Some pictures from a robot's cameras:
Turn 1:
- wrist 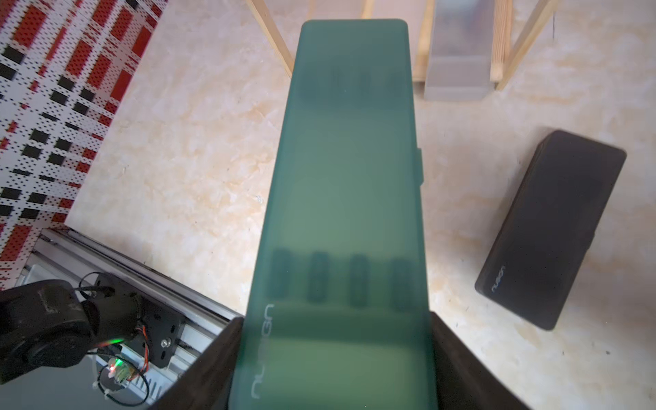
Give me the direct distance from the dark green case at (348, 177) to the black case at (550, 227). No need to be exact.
~26 cm

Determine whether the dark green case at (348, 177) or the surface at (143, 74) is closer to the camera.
The dark green case at (348, 177)

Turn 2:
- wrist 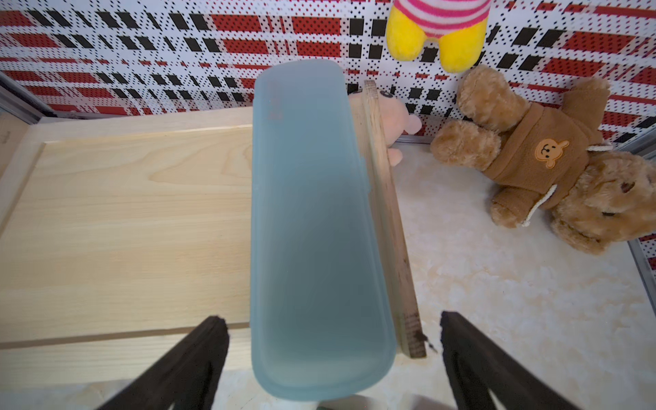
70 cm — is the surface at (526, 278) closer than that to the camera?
Yes

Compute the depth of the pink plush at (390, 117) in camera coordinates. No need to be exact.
~37 cm

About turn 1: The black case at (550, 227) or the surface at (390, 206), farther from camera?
The black case at (550, 227)

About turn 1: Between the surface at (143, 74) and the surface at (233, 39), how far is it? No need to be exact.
~24 cm

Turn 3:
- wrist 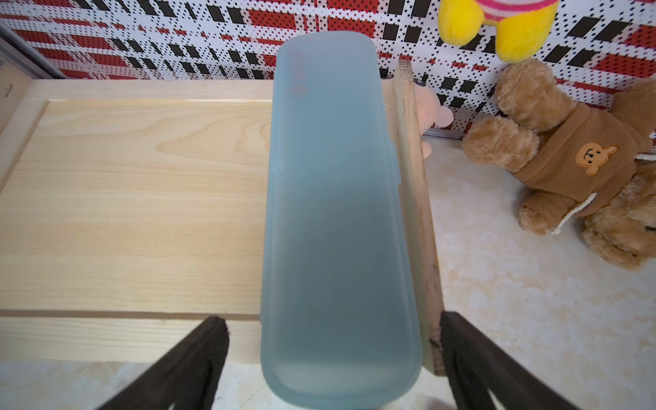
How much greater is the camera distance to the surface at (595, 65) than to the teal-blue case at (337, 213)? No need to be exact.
~18 cm

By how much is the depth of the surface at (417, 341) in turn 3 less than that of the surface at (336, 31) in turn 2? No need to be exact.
22 cm

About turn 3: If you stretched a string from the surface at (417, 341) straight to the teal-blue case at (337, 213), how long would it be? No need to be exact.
~7 cm

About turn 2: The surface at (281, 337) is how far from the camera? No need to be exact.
~12 cm

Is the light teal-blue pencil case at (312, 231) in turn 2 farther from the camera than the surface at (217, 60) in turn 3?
No

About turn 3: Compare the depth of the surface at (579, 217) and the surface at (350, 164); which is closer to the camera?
The surface at (350, 164)

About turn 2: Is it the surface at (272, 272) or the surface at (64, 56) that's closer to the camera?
The surface at (272, 272)

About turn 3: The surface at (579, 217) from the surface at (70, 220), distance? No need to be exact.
~59 cm

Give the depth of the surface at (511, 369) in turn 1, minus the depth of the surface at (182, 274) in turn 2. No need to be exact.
9 cm

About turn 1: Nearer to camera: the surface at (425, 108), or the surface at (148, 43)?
The surface at (425, 108)

